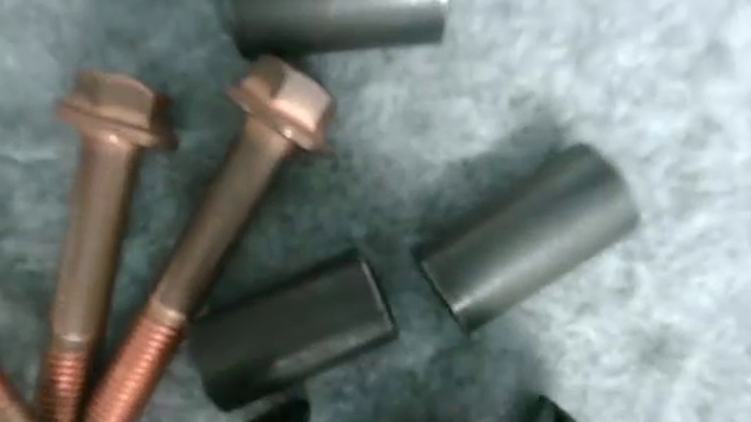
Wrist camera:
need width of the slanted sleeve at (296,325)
0.6 inches
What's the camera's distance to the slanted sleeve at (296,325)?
4.0 inches
